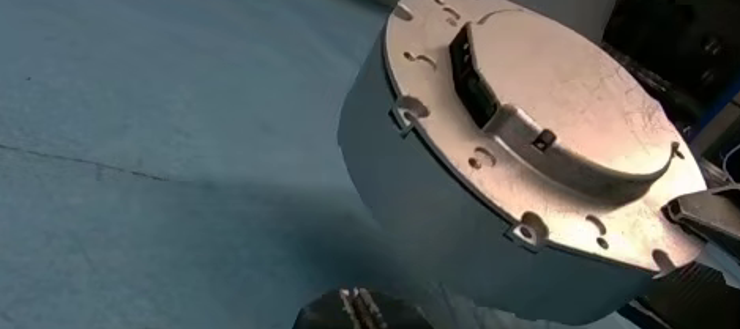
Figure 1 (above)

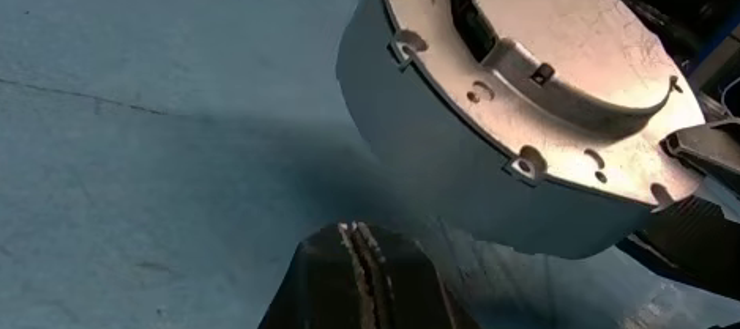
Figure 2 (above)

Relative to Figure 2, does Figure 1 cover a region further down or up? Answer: up
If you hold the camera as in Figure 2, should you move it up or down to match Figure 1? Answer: up
